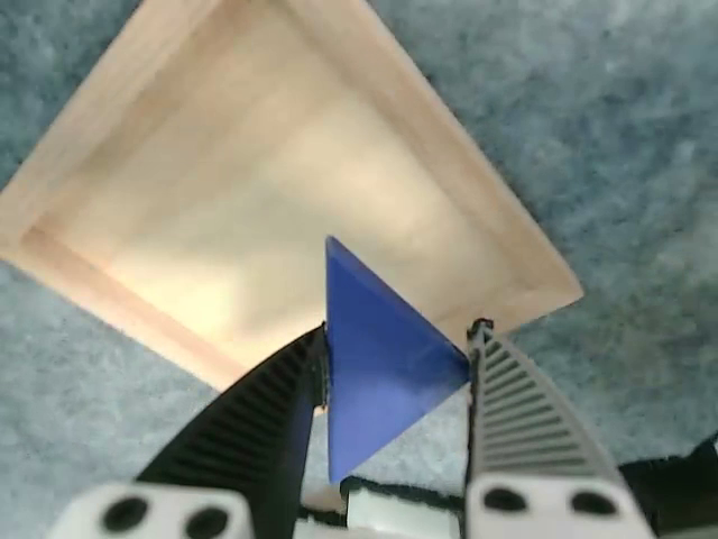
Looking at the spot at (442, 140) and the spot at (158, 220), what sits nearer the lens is the spot at (442, 140).
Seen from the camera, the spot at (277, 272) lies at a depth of 6.0 inches.
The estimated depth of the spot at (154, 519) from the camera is 2.7 inches.
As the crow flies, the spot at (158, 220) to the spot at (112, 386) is 3.7 inches.
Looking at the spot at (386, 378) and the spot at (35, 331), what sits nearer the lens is the spot at (386, 378).
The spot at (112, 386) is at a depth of 8.0 inches.
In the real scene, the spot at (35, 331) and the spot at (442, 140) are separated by 6.4 inches, point to point.
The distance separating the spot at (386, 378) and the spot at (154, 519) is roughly 2.7 inches.
